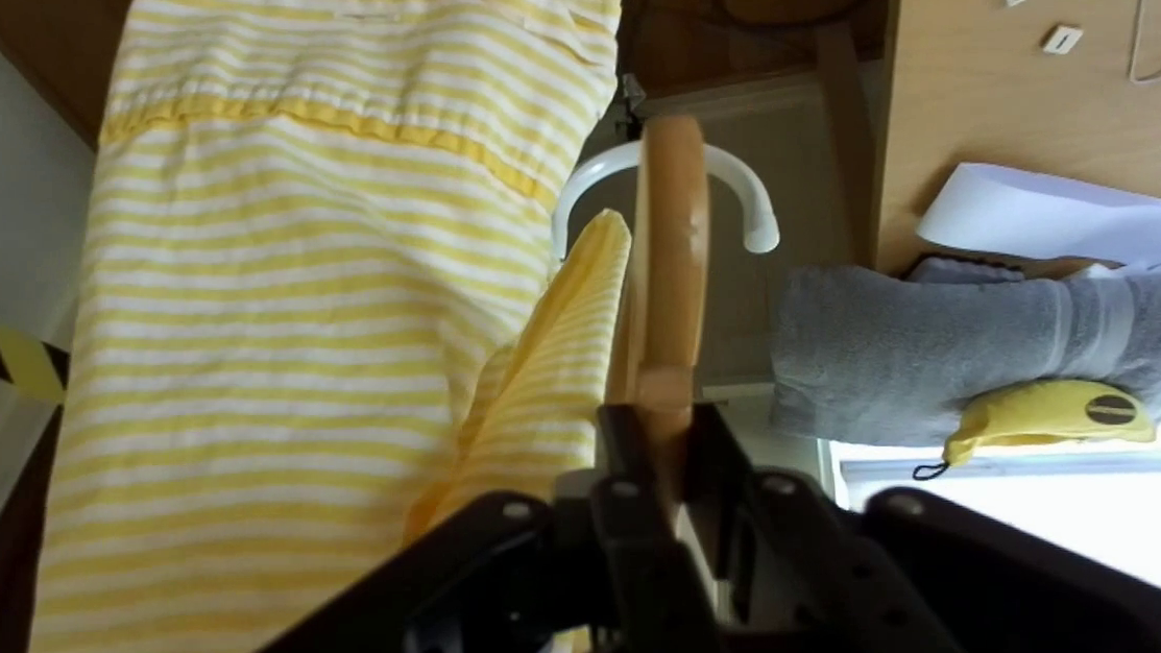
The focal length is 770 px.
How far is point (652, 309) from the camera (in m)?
0.148
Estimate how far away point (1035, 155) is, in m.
0.648
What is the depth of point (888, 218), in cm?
71.6
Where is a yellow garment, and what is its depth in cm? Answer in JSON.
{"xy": [289, 378], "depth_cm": 18.8}
